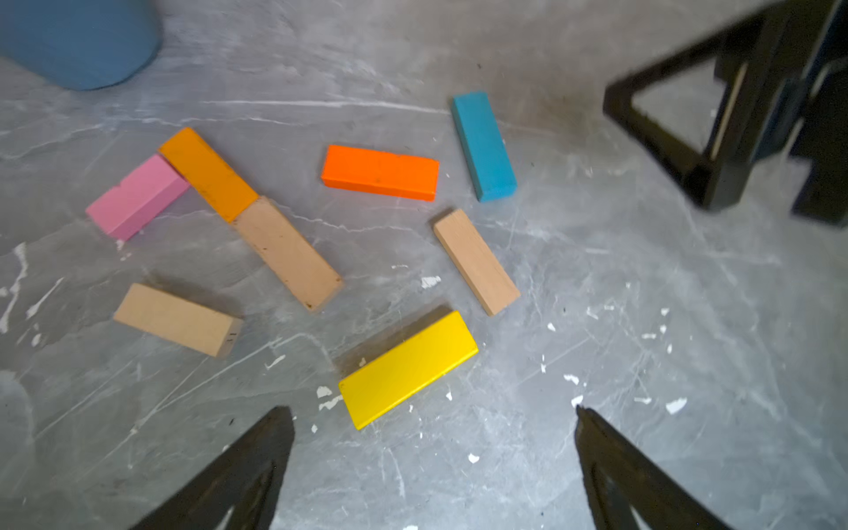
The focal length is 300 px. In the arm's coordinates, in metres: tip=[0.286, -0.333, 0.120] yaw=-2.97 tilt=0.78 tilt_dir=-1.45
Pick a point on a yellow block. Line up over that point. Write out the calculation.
Yellow block: pixel (375, 389)
Going straight down, the gripper lands at: (418, 392)
Gap right in the image: about -0.027 m
Gap up in the image: about 0.002 m
Image right, in the arm's axes = (cos(yaw), sin(yaw)) = (cos(-2.97), sin(-2.97)) = (-0.985, -0.171)
Image up, in the arm's axes = (-sin(yaw), cos(yaw)) = (0.171, -0.985)
Move = gap right * image right + gap up * image up = -0.027 * (-0.985, -0.171) + 0.002 * (0.171, -0.985) = (0.027, 0.003) m
Goal = tip + move = (0.286, -0.333) + (0.027, 0.003) = (0.313, -0.330) m
Length of the move = sqrt(0.027^2 + 0.003^2) = 0.027 m
Lined up already (within 0.02 m)? 0.027 >= 0.02, so no
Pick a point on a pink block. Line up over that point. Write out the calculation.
Pink block: pixel (128, 206)
Going straight down, the gripper lands at: (418, 392)
Gap right in the image: about -0.211 m
Gap up in the image: about 0.117 m
Image right, in the arm's axes = (cos(yaw), sin(yaw)) = (cos(-2.97), sin(-2.97)) = (-0.985, -0.171)
Image up, in the arm's axes = (-sin(yaw), cos(yaw)) = (0.171, -0.985)
Move = gap right * image right + gap up * image up = -0.211 * (-0.985, -0.171) + 0.117 * (0.171, -0.985) = (0.228, -0.079) m
Goal = tip + move = (0.286, -0.333) + (0.228, -0.079) = (0.514, -0.412) m
Length of the move = sqrt(0.228^2 + (-0.079)^2) = 0.241 m
Lined up already (within 0.02 m)? 0.241 >= 0.02, so no
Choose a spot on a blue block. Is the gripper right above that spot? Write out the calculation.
Blue block: pixel (487, 159)
Going straight down, the gripper lands at: (418, 392)
Gap right in the image: about 0.053 m
Gap up in the image: about 0.160 m
Image right, in the arm's axes = (cos(yaw), sin(yaw)) = (cos(-2.97), sin(-2.97)) = (-0.985, -0.171)
Image up, in the arm's axes = (-sin(yaw), cos(yaw)) = (0.171, -0.985)
Move = gap right * image right + gap up * image up = 0.053 * (-0.985, -0.171) + 0.160 * (0.171, -0.985) = (-0.025, -0.167) m
Goal = tip + move = (0.286, -0.333) + (-0.025, -0.167) = (0.261, -0.500) m
Length of the move = sqrt((-0.025)^2 + (-0.167)^2) = 0.169 m
Lined up (within 0.02 m)? 0.169 >= 0.02, so no
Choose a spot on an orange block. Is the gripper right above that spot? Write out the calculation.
Orange block: pixel (357, 170)
Going straight down, the gripper lands at: (418, 392)
Gap right in the image: about -0.048 m
Gap up in the image: about 0.149 m
Image right, in the arm's axes = (cos(yaw), sin(yaw)) = (cos(-2.97), sin(-2.97)) = (-0.985, -0.171)
Image up, in the arm's axes = (-sin(yaw), cos(yaw)) = (0.171, -0.985)
Move = gap right * image right + gap up * image up = -0.048 * (-0.985, -0.171) + 0.149 * (0.171, -0.985) = (0.073, -0.139) m
Goal = tip + move = (0.286, -0.333) + (0.073, -0.139) = (0.359, -0.472) m
Length of the move = sqrt(0.073^2 + (-0.139)^2) = 0.157 m
Lined up (within 0.02 m)? 0.157 >= 0.02, so no
